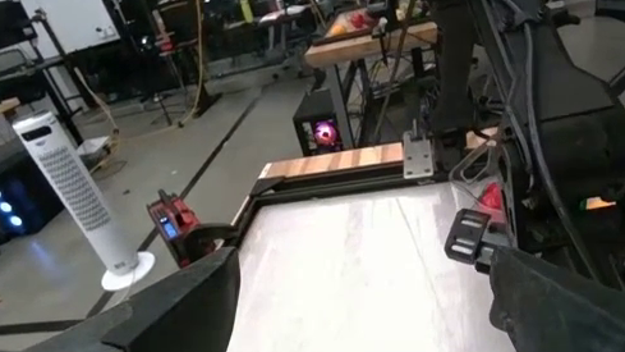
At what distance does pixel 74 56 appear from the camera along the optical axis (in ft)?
16.437

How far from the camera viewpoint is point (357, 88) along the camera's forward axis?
3.074 m

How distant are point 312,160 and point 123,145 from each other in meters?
4.318

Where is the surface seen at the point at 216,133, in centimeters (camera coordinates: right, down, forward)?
(-94.5, -41.2, 416.5)

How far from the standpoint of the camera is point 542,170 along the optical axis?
0.809 ft

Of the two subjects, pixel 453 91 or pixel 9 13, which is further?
pixel 9 13

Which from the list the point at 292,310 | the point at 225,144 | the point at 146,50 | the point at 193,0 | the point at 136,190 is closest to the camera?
the point at 292,310

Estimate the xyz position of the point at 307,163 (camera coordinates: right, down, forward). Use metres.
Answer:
(-0.010, -0.027, 0.912)

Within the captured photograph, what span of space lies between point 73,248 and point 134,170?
1.122 m

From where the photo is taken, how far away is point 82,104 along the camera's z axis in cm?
544.4

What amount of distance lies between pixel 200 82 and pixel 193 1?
3.235ft

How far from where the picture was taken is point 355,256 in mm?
609

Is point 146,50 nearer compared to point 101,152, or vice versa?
point 101,152

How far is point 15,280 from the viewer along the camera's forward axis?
2.675 m

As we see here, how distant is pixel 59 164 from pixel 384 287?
189.7 centimetres

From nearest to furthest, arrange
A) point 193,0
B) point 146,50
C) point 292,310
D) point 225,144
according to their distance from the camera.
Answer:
point 292,310
point 225,144
point 193,0
point 146,50

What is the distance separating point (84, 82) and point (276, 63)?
7.650 ft

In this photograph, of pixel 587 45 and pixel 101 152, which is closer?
pixel 587 45

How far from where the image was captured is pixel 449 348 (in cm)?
43.2

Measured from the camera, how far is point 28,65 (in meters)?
3.710

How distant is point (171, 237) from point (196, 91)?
384.8 centimetres

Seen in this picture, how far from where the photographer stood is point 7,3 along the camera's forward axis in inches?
139.62

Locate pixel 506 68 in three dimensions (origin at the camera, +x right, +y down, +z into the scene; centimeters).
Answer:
(14.2, -7.8, 30.0)
